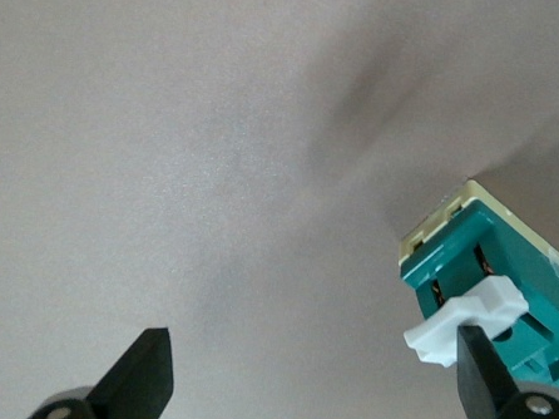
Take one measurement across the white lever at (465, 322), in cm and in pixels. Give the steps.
Physical size ≈ 4.0 cm
Opposite edges: (416, 353), (518, 289)
Size in the image = √((518 - 416)² + (353 - 289)²) = 120 px
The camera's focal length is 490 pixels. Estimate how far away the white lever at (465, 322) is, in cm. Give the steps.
Depth = focal length · physical size / size in the image = 490 · 4.0 / 120 = 16.3 cm
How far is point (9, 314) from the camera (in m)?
0.267
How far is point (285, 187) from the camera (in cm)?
21.0
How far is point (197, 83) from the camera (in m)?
0.197
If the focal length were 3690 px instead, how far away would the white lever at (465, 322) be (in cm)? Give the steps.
Depth = focal length · physical size / size in the image = 3690 · 4.0 / 120 = 123.0 cm
